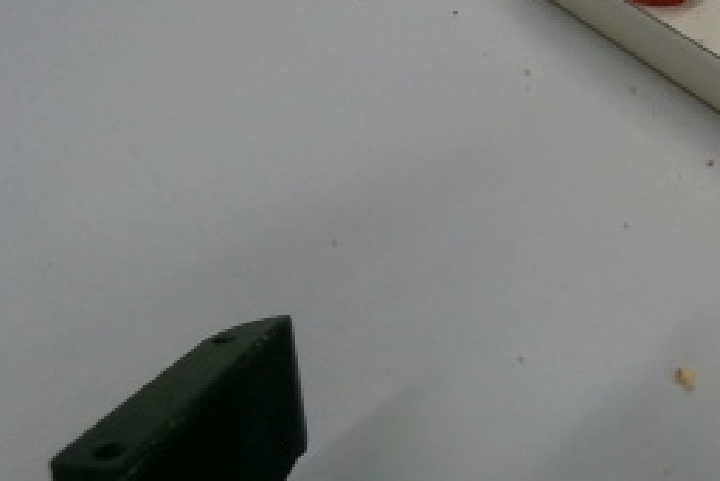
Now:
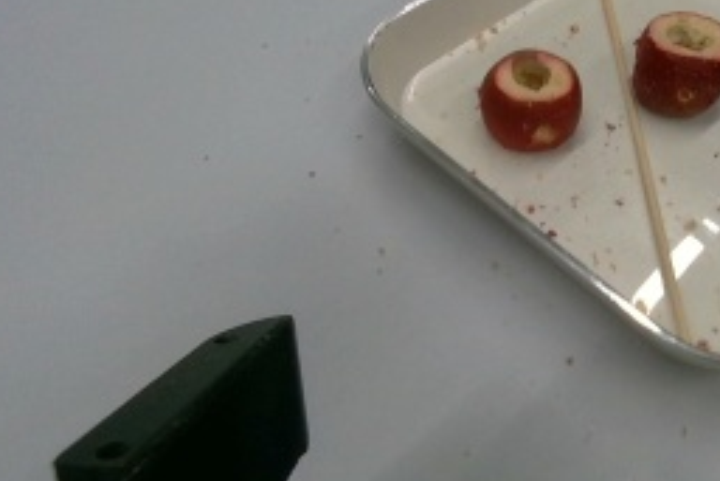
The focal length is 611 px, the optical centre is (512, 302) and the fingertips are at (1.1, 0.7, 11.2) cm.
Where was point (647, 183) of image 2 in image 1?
out of view
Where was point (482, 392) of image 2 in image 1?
[633, 181]
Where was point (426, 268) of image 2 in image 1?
[569, 88]
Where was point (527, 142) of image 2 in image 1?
out of view
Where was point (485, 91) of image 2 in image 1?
out of view
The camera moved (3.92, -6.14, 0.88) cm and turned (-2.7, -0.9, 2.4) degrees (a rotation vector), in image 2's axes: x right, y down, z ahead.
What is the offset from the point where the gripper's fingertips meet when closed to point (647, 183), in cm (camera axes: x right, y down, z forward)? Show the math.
Match in image 1: out of view, so can't triangulate
Depth by eye ≈ 17.2 cm
Right of the camera = (x - centre x) * depth / focal length = (647 - 512) * 17.2 / 611 = 3.8 cm
Down from the camera = (y - centre y) * depth / focal length = (183 - 302) * 17.2 / 611 = -3.3 cm
From the fingertips = (right, down, depth) - fingertips = (3.8, -3.3, 17.2) - (1.1, 0.7, 11.2) = (2.7, -4.0, 6.0) cm
Would closing now pinch that exact spot? no
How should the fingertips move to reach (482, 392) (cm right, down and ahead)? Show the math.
Match in image 1: (633, 181)
Lens distortion: small
With the camera's turn undone = (633, 181) rotated by (2.7, 0.9, -2.4) degrees = (639, 145)
Disparity in y = 145 - 392 = -247 px
Pixels from centre = 145 - 302 = -157 px
Depth = (focal length * move down - pixels from centre * move ahead) / disparity = (611 * (-6.14) - (-157) * 0.88) / (-247) = (-3751.54 - (-138.16)) / (-247) = -3613.38 / (-247) = 14.6 cm
Right of the camera = (x - centre x) * depth / focal length = (482 - 512) * 14.6 / 611 = -0.7 cm
Down from the camera = (y - centre y) * depth / focal length = (392 - 302) * 14.6 / 611 = 2.2 cm
From the fingertips = (right, down, depth) - fingertips = (-0.7, 2.2, 14.6) - (1.1, 0.7, 11.2) = (-1.8, 1.5, 3.4) cm
Would closing now pinch that exact spot? no
